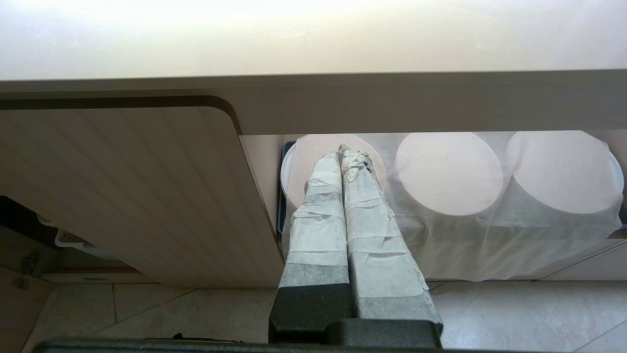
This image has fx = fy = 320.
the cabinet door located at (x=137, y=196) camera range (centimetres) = 49.1
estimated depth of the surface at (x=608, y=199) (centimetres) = 66.3
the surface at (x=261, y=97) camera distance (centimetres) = 32.8
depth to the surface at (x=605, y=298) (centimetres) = 101.6
